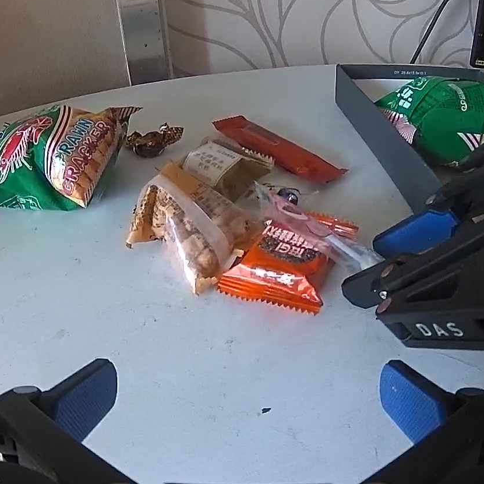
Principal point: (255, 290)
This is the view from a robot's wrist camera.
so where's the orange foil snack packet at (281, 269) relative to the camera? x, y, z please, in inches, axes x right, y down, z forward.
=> (0.6, 0.1, 8.4)
